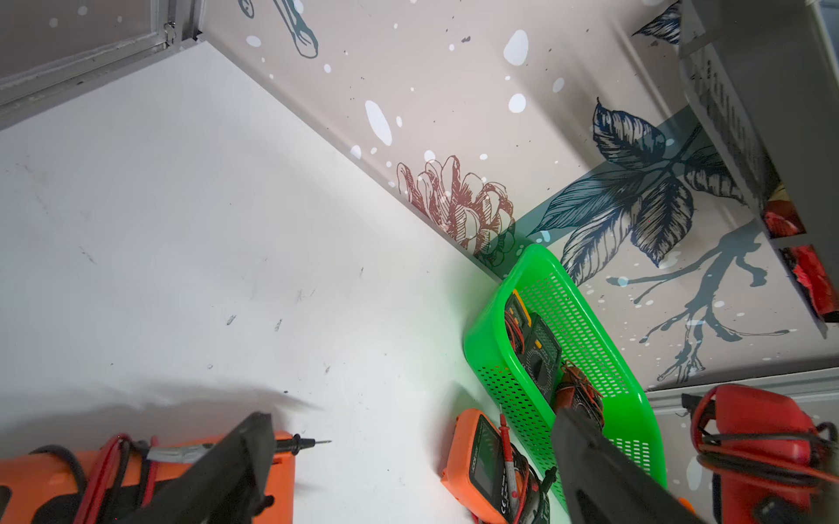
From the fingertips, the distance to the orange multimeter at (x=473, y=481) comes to 26 cm.
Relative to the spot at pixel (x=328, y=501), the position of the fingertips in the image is higher.
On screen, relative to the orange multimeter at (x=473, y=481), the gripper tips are higher.
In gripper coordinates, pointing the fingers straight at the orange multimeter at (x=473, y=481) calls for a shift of 6 cm right and 23 cm down.
